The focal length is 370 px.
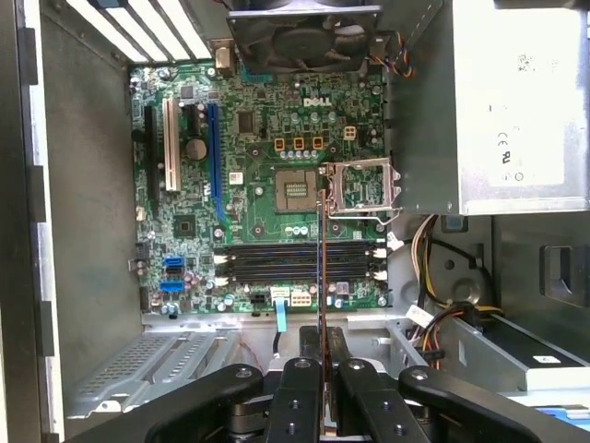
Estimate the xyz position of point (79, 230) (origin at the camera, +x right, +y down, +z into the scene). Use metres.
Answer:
(-0.163, 0.003, 0.272)

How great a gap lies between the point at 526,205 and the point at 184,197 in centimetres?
28.3

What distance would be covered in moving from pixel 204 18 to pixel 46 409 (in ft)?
0.921

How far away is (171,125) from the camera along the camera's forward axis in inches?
13.37

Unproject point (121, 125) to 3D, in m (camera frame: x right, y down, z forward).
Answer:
(-0.164, -0.095, 0.340)

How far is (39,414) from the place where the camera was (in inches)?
8.08

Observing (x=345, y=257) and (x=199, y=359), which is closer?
(x=199, y=359)

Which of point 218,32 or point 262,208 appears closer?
point 218,32

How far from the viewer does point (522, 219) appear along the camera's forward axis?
12.14 inches

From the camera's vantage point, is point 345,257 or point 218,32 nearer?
point 218,32

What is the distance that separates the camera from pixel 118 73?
1.111ft

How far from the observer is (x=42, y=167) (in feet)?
0.671

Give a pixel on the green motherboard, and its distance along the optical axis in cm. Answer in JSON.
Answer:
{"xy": [249, 149], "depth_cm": 35.2}

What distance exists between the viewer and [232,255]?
349mm

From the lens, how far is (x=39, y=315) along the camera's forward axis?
20.6 centimetres

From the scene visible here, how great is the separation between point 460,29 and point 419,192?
0.113m

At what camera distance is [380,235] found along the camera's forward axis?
35.3cm

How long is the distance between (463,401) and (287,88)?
1.038 ft
